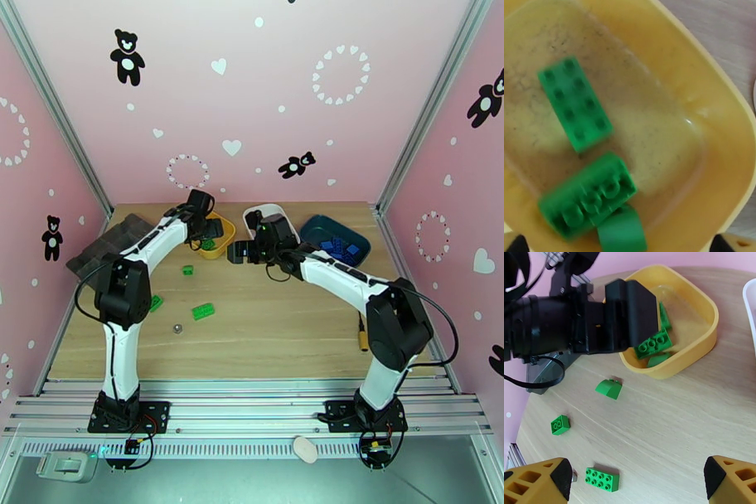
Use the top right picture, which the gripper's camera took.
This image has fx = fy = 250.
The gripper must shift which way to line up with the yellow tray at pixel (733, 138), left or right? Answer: right
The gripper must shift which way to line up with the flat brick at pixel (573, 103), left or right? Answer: left
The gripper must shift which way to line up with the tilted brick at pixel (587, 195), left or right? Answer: left
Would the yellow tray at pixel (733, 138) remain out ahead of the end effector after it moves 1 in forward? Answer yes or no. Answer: yes
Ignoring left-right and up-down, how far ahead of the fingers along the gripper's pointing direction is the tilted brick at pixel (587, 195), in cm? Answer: 6.3 cm
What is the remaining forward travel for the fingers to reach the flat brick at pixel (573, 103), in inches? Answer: 4.1 in
